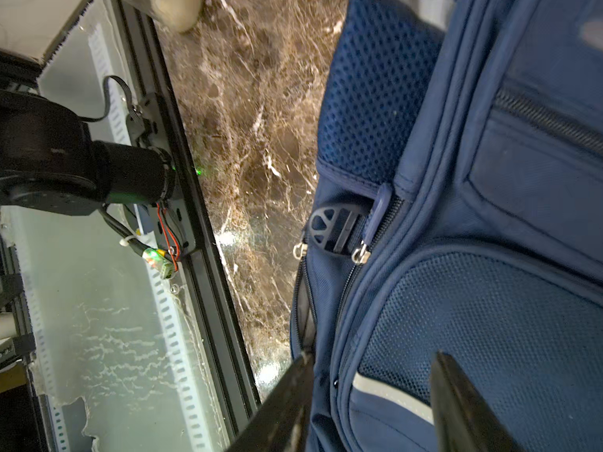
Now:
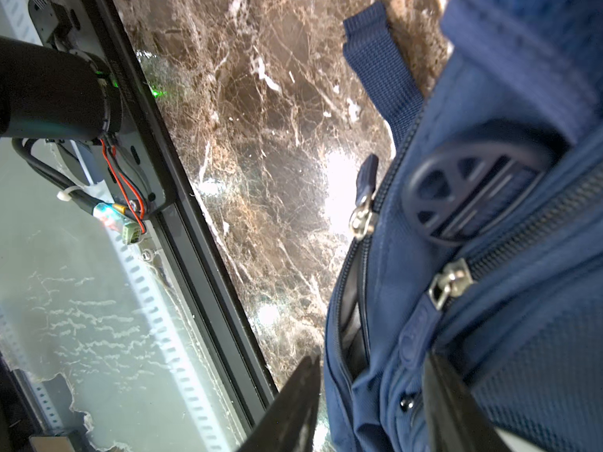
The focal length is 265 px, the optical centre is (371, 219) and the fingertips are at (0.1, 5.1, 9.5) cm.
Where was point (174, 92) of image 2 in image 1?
[211, 174]
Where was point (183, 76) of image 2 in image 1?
[219, 164]
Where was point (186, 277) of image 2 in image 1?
[201, 307]
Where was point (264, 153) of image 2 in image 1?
[266, 216]
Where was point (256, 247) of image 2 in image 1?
[255, 283]
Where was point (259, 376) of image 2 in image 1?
[248, 393]
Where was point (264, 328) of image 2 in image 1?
[256, 349]
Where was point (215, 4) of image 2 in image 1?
[244, 123]
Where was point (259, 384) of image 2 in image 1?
[247, 400]
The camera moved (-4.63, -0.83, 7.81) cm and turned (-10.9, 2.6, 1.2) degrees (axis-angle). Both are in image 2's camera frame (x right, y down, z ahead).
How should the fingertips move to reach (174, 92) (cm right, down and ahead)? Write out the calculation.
Match in image 1: (211, 174)
Lens distortion: small, but non-square pixels can throw off triangulation
Depth by eye: about 21.5 cm
Right of the camera: about -16.0 cm
Down from the camera: about -9.6 cm
Offset = (right, down, depth) - fingertips = (-16.0, -9.6, 21.5) - (0.1, 5.1, 9.5) = (-16.1, -14.7, 12.0) cm
Between the fingers? no
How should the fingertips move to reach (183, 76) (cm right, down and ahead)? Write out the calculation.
Match in image 1: (219, 164)
Lens distortion: small, but non-square pixels can throw off triangulation
Depth by eye: about 20.8 cm
Right of the camera: about -14.8 cm
Down from the camera: about -10.5 cm
Offset = (right, down, depth) - fingertips = (-14.8, -10.5, 20.8) - (0.1, 5.1, 9.5) = (-14.9, -15.6, 11.3) cm
Between the fingers? no
